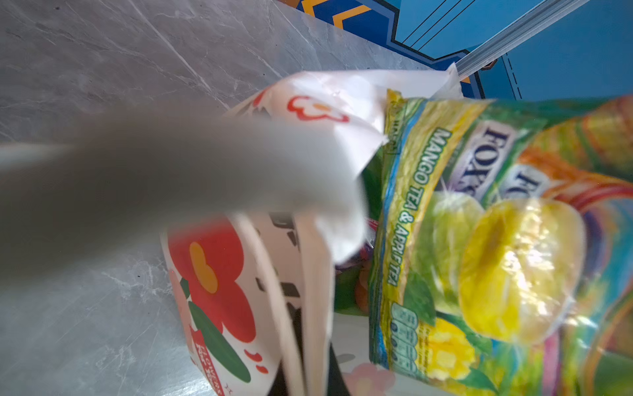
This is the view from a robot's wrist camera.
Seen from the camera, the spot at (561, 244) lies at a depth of 7.2 cm.
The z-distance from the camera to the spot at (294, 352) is 6.9 cm.
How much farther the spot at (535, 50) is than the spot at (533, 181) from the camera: 52.8 cm.
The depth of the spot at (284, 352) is 7.1 cm.
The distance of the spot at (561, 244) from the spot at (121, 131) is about 37.3 cm.
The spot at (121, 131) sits 26.6 cm from the camera.
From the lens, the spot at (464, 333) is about 9.1 cm away.
